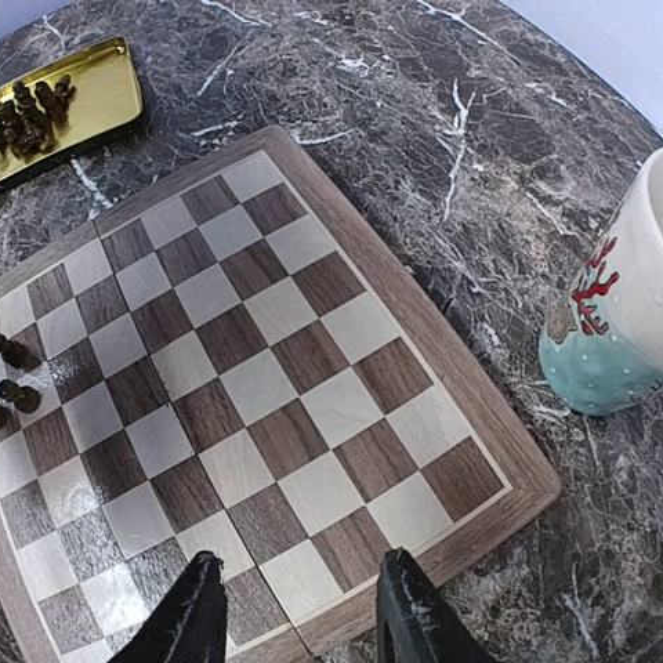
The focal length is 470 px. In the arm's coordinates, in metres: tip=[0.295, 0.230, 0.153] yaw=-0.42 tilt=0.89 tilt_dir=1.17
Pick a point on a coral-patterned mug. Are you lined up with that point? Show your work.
Coral-patterned mug: pixel (658, 310)
Where the gripper would land, going straight down: (312, 558)
Offset right in the image: about 0.133 m
Offset up in the image: about 0.075 m
Image right, in the arm's axes = (cos(yaw), sin(yaw)) = (cos(-0.42), sin(-0.42)) = (0.913, -0.408)
Image up, in the arm's axes = (-sin(yaw), cos(yaw)) = (0.408, 0.913)
Move = offset right * image right + offset up * image up = 0.133 * (0.913, -0.408) + 0.075 * (0.408, 0.913) = (0.152, 0.014) m
New position = tip + move = (0.295, 0.230) + (0.152, 0.014) = (0.447, 0.244) m
Length of the move = sqrt(0.152^2 + 0.014^2) = 0.153 m
Lined up (within 0.02 m)? 0.153 >= 0.02, so no
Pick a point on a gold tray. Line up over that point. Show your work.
Gold tray: pixel (108, 100)
Where the gripper would land, going straight down: (312, 558)
Offset right in the image: about -0.184 m
Offset up in the image: about 0.371 m
Image right, in the arm's axes = (cos(yaw), sin(yaw)) = (cos(-0.42), sin(-0.42)) = (0.913, -0.408)
Image up, in the arm's axes = (-sin(yaw), cos(yaw)) = (0.408, 0.913)
Move = offset right * image right + offset up * image up = -0.184 * (0.913, -0.408) + 0.371 * (0.408, 0.913) = (-0.017, 0.414) m
New position = tip + move = (0.295, 0.230) + (-0.017, 0.414) = (0.278, 0.644) m
Length of the move = sqrt((-0.017)^2 + 0.414^2) = 0.414 m
Lined up before the move (within 0.02 m)? 0.414 >= 0.02, so no
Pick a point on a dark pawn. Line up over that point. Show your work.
Dark pawn: pixel (25, 399)
Where the gripper would land, going straight down: (312, 558)
Offset right in the image: about -0.157 m
Offset up in the image: about 0.074 m
Image right, in the arm's axes = (cos(yaw), sin(yaw)) = (cos(-0.42), sin(-0.42)) = (0.913, -0.408)
Image up, in the arm's axes = (-sin(yaw), cos(yaw)) = (0.408, 0.913)
Move = offset right * image right + offset up * image up = -0.157 * (0.913, -0.408) + 0.074 * (0.408, 0.913) = (-0.113, 0.132) m
New position = tip + move = (0.295, 0.230) + (-0.113, 0.132) = (0.182, 0.362) m
Length of the move = sqrt((-0.113)^2 + 0.132^2) = 0.174 m
Lined up before the move (within 0.02 m)? 0.174 >= 0.02, so no
